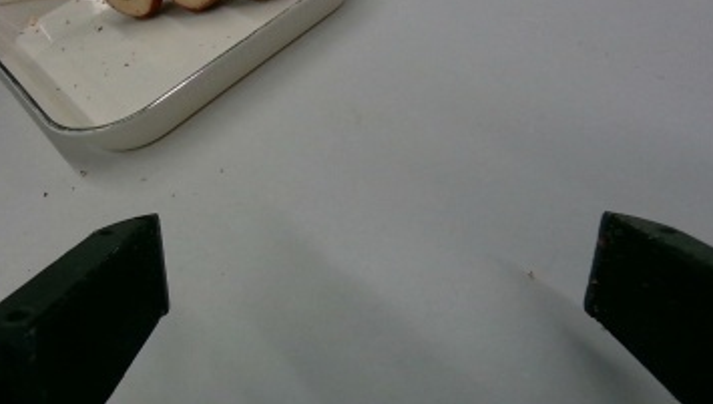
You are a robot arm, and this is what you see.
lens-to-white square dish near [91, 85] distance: 18.3 cm
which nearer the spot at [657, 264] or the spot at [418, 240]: the spot at [657, 264]
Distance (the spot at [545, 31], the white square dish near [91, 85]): 18.9 cm
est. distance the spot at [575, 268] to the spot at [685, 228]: 3.2 cm
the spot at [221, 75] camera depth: 16.2 cm
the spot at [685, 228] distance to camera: 12.0 cm
